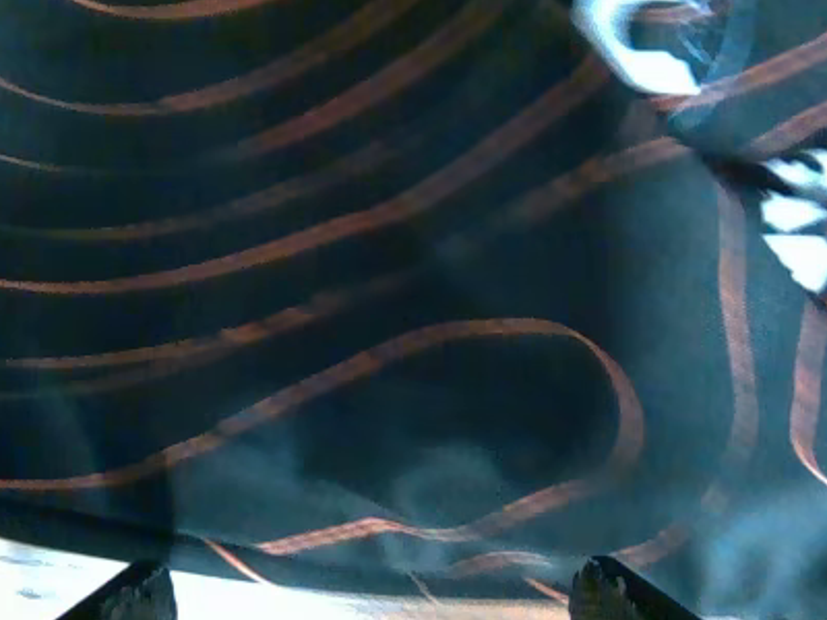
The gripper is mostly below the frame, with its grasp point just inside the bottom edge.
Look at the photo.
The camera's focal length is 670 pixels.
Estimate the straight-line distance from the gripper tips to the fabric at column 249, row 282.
5 cm
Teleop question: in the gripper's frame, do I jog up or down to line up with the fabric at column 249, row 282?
up
